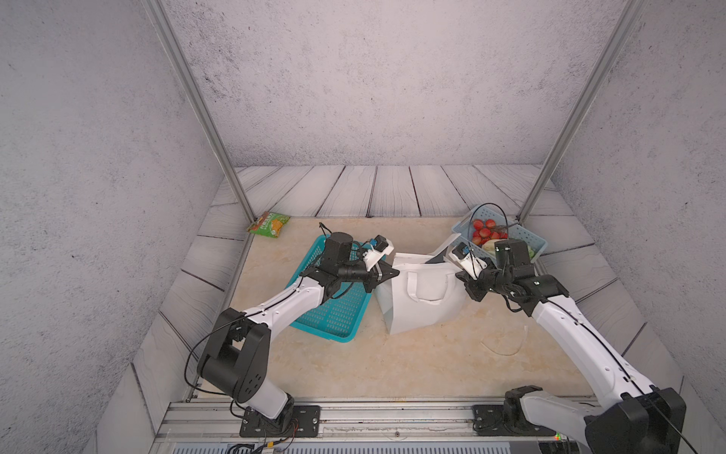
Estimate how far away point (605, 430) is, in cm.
40.9
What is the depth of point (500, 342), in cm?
88.4
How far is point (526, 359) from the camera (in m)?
0.854
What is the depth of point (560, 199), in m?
1.029
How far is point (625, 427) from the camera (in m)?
0.380
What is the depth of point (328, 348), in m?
0.879
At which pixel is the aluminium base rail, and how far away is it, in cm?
(407, 419), 76.1 cm
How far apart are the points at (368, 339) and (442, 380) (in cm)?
24.5
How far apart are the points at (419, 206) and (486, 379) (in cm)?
69.4
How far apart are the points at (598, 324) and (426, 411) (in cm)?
58.6
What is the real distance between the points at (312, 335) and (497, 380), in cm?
54.3
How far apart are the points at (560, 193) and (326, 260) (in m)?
0.889
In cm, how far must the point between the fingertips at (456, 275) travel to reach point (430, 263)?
8.5
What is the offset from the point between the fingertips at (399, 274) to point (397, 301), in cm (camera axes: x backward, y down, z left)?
-2.4, 8.2, 0.2
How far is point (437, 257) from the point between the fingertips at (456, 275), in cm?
8.7
